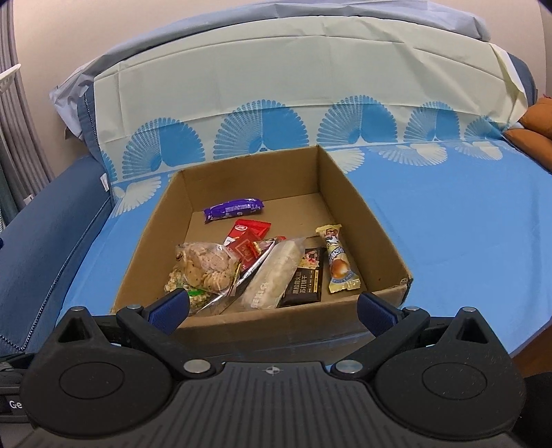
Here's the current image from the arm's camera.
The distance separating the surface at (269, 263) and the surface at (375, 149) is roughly 57.2 cm.
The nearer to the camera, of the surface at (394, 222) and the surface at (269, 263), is the surface at (269, 263).
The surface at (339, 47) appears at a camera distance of 59.7 cm.
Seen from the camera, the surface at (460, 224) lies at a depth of 40.6 cm.
